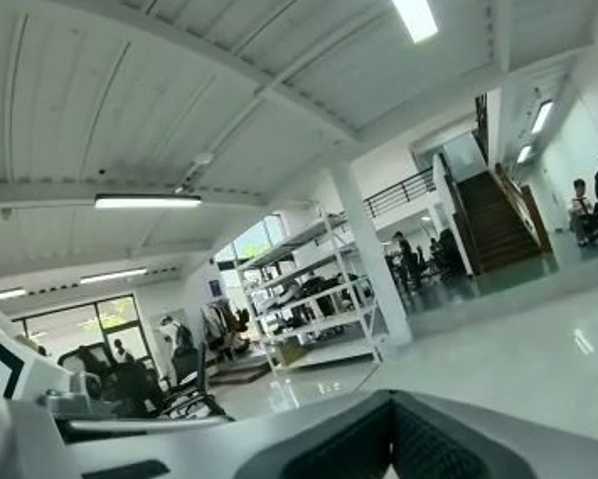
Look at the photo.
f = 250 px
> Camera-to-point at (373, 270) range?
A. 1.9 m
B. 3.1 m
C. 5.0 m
B. 3.1 m
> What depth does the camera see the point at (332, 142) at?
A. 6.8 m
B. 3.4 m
B. 3.4 m
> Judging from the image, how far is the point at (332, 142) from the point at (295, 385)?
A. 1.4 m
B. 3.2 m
B. 3.2 m
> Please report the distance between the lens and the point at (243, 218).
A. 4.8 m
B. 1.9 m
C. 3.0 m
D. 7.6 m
A. 4.8 m
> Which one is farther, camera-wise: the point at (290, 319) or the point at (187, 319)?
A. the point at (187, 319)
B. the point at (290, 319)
A. the point at (187, 319)
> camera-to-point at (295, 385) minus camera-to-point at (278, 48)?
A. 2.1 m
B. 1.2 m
B. 1.2 m
